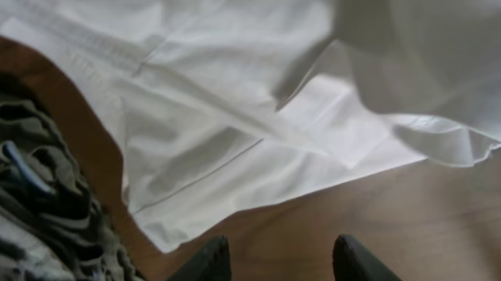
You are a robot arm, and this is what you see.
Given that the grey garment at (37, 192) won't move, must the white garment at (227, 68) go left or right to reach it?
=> left
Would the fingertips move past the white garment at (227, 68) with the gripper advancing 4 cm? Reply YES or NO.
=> NO
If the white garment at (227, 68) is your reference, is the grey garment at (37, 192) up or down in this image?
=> down
